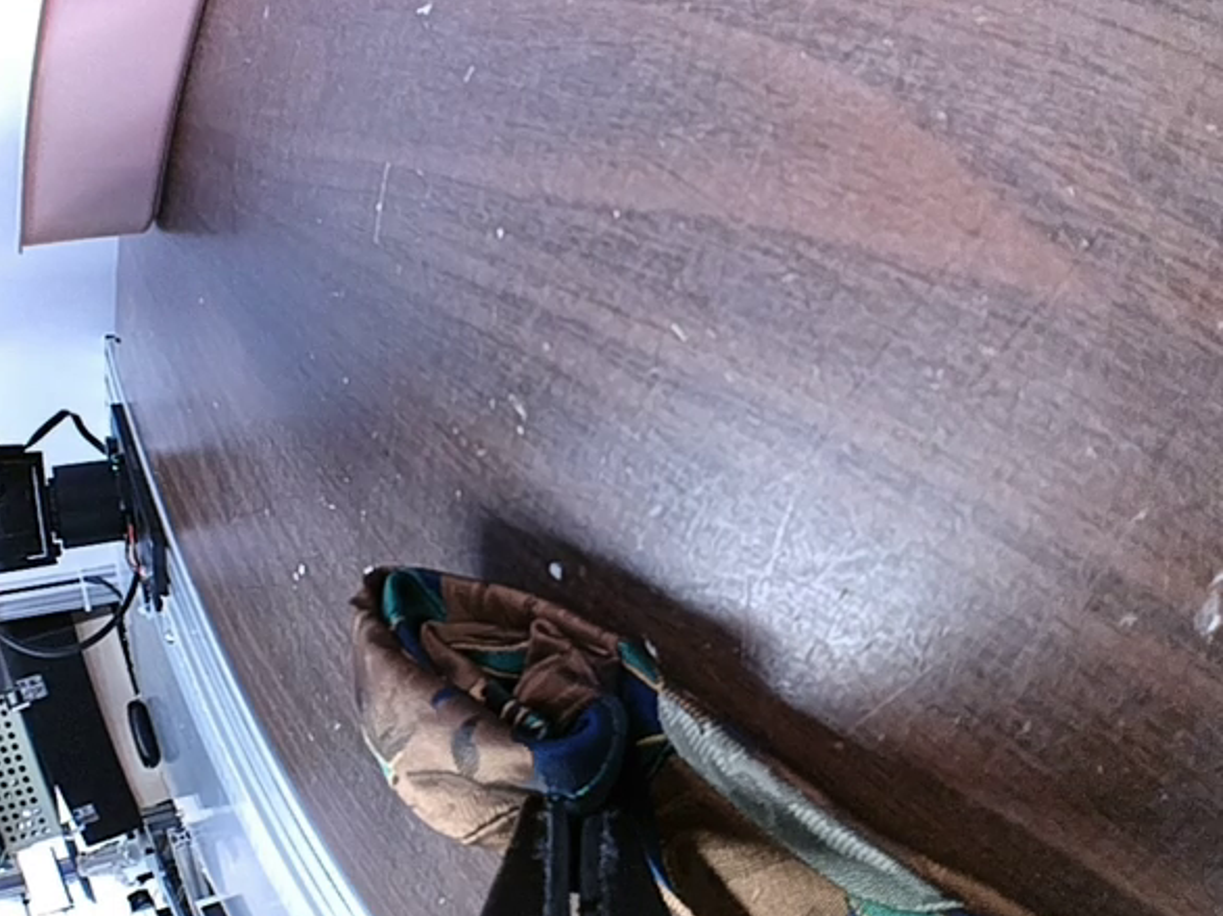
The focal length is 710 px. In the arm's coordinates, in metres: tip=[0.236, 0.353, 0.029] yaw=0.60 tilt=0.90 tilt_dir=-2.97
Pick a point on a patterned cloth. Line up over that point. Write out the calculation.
Patterned cloth: pixel (497, 700)
Spot straight below the gripper: (656, 784)
Offset right in the image ≈ -0.010 m
Offset up in the image ≈ 0.019 m
Image right, in the arm's axes = (cos(yaw), sin(yaw)) = (cos(0.60), sin(0.60)) = (0.825, 0.565)
Image up, in the arm's axes = (-sin(yaw), cos(yaw)) = (-0.565, 0.825)
Move = offset right × image right + offset up × image up = -0.010 × (0.825, 0.565) + 0.019 × (-0.565, 0.825) = (-0.019, 0.010) m
Goal = tip + move = (0.236, 0.353) + (-0.019, 0.010) = (0.217, 0.363) m
Length of the move = √((-0.019)² + 0.010²) = 0.021 m
Lined up already (within 0.02 m)? 0.021 ≥ 0.02, so no
